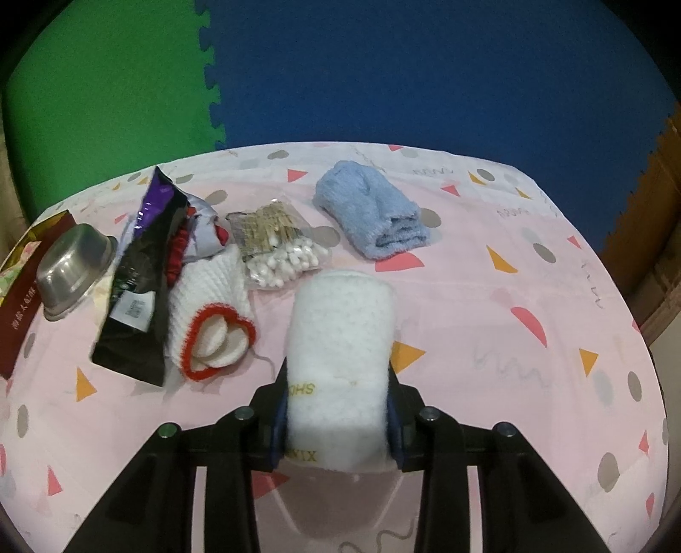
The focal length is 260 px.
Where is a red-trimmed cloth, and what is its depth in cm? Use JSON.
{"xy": [211, 327], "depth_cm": 11.8}
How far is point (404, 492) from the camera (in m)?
0.09
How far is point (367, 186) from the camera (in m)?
0.21
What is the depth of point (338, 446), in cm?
7.3
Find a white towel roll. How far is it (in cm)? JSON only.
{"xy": [341, 329], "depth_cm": 9.6}
